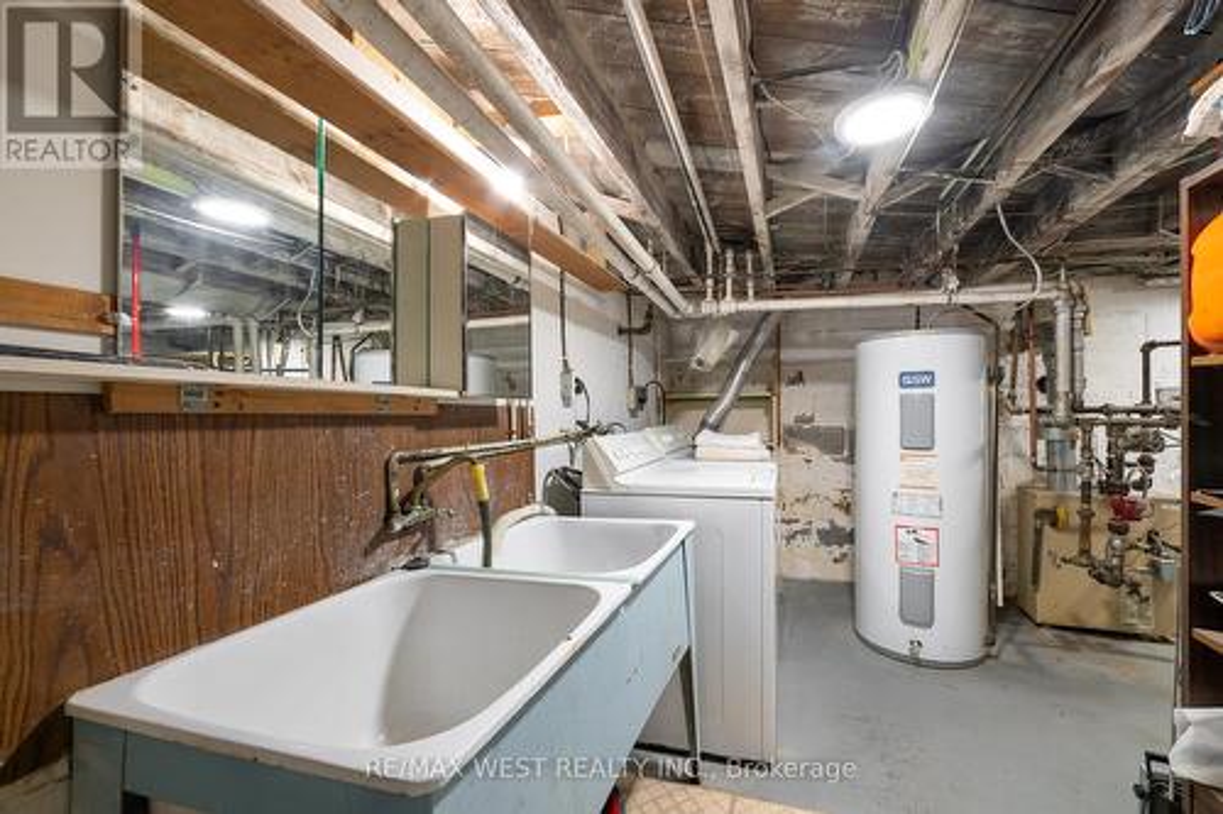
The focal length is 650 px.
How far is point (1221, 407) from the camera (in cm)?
153.3
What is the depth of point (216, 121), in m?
1.263
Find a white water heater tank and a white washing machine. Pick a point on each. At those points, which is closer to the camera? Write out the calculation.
White water heater tank: at (923, 497), depth ≈ 278.5 cm
White washing machine: at (717, 578), depth ≈ 207.8 cm
Compare the depths: 207.8 < 278.5
Answer: white washing machine
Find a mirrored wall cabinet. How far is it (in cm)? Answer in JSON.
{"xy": [304, 267], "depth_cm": 140.1}
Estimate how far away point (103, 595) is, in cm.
104.4
